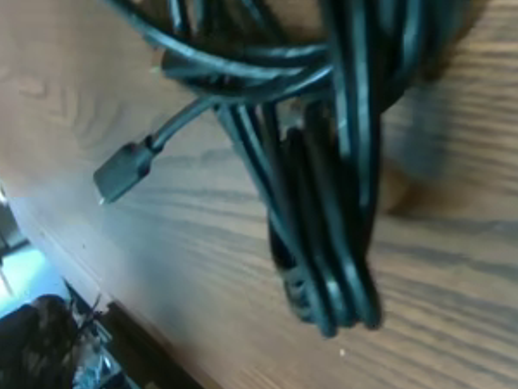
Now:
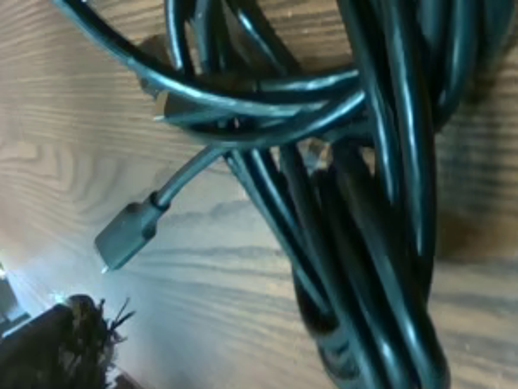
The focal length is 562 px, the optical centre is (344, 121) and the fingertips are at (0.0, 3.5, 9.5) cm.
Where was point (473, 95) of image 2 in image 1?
[429, 75]
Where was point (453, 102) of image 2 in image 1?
[404, 81]
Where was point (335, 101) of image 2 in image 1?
[310, 68]
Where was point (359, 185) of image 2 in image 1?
[321, 144]
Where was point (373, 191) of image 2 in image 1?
[331, 151]
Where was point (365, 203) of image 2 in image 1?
[323, 160]
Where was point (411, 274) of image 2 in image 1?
[355, 223]
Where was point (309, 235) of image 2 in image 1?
[279, 184]
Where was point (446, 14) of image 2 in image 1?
[400, 9]
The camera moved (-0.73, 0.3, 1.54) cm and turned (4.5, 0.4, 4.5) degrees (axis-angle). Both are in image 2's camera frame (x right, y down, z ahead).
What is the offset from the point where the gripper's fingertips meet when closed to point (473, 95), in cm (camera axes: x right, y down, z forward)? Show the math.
In image 1: (429, 75)
Lens distortion: small
With the camera's turn undone = (429, 75) rotated by (-4.5, -0.4, -4.5) degrees = (423, 113)
Disparity in x = 423 - 473 = -50 px
Pixels from centre = 423 - 344 = 79 px
Depth = (focal length × move right - pixels from centre × move ahead) / disparity = (562 × (-0.73) - 79 × 1.54) / (-50) = (-410.26 - 121.66) / (-50) = -531.92 / (-50) = 10.6 cm
Right of the camera = (x - centre x) × depth / focal length = (473 - 344) × 10.6 / 562 = 2.4 cm
Down from the camera = (y - centre y) × depth / focal length = (95 - 121) × 10.6 / 562 = -0.5 cm
Offset = (right, down, depth) - fingertips = (2.4, -0.5, 10.6) - (0.0, 3.5, 9.5) = (2.4, -4.0, 1.1) cm
Between the fingers? no
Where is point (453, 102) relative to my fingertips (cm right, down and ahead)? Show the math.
In image 1: (404, 81)
Lens distortion: small
With the camera's turn undone = (404, 81) rotated by (-4.5, -0.4, -4.5) degrees = (398, 121)
Disparity in x = 398 - 453 = -55 px
Pixels from centre = 398 - 344 = 54 px
Depth = (focal length × move right - pixels from centre × move ahead) / disparity = (562 × (-0.73) - 54 × 1.54) / (-55) = (-410.26 - 83.16) / (-55) = -493.42 / (-55) = 9.0 cm
Right of the camera = (x - centre x) × depth / focal length = (453 - 344) × 9.0 / 562 = 1.7 cm
Down from the camera = (y - centre y) × depth / focal length = (102 - 121) × 9.0 / 562 = -0.3 cm
Offset = (right, down, depth) - fingertips = (1.7, -0.3, 9.0) - (0.0, 3.5, 9.5) = (1.7, -3.8, -0.5) cm
Between the fingers? no
